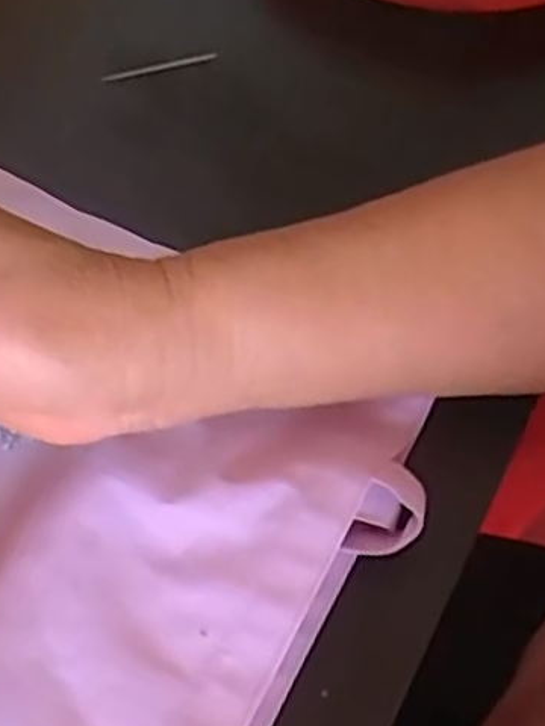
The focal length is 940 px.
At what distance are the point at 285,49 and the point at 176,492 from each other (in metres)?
0.317

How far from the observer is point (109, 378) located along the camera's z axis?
25.6cm

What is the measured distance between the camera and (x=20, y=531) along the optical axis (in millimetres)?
304

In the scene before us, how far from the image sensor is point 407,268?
29.0 cm

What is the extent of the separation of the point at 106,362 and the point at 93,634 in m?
0.088

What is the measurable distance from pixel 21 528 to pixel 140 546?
0.040 m

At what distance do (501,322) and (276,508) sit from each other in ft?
0.305

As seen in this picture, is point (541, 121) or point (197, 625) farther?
point (541, 121)

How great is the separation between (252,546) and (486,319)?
0.103 metres

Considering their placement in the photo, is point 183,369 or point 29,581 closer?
point 183,369

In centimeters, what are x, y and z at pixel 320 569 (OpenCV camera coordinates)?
(1.4, 6.3, 29.5)

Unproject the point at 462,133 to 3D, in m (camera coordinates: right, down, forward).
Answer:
(0.109, -0.133, 0.542)

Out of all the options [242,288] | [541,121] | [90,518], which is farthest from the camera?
[541,121]

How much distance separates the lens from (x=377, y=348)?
0.292 meters

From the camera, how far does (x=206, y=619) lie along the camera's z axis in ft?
0.948

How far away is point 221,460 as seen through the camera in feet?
1.034

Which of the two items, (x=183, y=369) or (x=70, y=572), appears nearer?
(x=183, y=369)

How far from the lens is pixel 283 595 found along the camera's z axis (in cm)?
29.2

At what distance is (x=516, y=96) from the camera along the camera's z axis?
50.6 cm

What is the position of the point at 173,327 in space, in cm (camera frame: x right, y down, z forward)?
(-2.8, -1.0, 25.9)

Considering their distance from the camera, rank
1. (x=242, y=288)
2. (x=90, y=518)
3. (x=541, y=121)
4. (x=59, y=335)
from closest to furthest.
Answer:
1. (x=59, y=335)
2. (x=242, y=288)
3. (x=90, y=518)
4. (x=541, y=121)

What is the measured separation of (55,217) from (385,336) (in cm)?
17.3

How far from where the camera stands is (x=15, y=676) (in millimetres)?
275
